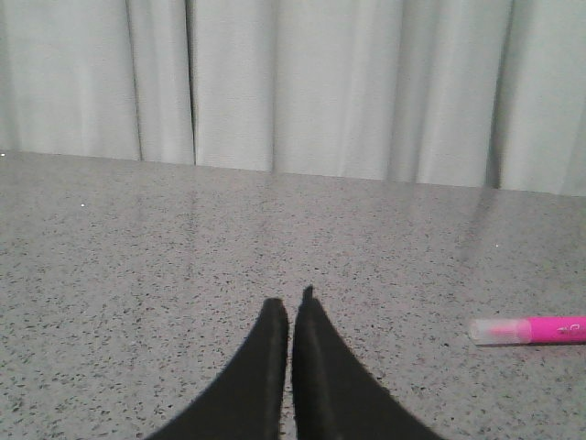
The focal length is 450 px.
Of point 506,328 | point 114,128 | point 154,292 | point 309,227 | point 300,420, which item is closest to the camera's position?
point 300,420

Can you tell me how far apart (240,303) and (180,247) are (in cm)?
9.9

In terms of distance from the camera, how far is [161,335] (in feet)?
0.888

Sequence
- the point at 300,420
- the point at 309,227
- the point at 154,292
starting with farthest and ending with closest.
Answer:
1. the point at 309,227
2. the point at 154,292
3. the point at 300,420

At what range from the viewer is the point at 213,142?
1.987ft

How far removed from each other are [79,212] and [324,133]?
322 mm

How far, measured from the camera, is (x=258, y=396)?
0.071 metres

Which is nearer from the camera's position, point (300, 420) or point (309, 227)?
point (300, 420)

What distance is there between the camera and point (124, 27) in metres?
0.570

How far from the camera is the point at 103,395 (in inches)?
8.84

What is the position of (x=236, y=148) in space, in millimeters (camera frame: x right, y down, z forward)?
(-77, -72, 607)

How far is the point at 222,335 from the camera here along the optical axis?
0.896 ft

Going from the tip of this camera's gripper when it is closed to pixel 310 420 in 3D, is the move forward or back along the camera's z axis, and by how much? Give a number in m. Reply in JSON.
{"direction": "back", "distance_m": 0.041}

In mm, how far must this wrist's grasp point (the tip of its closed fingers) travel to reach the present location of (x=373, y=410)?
50

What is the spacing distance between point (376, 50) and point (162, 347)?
435mm

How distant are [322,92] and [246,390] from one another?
558mm

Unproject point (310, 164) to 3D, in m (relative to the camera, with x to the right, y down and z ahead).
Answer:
(0.024, -0.052, 0.633)

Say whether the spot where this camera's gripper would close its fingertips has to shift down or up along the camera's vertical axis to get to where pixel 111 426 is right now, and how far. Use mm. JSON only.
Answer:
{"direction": "down", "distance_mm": 69}

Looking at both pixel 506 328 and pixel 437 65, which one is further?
pixel 437 65

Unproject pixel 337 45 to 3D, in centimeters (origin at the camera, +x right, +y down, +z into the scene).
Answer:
(5.6, -20.0, 57.9)

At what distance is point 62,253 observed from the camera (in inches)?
14.17

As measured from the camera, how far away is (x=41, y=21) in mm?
568

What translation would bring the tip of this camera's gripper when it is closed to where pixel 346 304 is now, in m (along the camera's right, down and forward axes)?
(0.037, 0.038, 0.198)

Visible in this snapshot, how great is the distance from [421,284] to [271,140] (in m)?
0.328

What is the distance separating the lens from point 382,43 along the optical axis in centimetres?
55.3

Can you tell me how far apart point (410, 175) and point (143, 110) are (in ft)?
1.232

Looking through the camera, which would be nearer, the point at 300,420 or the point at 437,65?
the point at 300,420
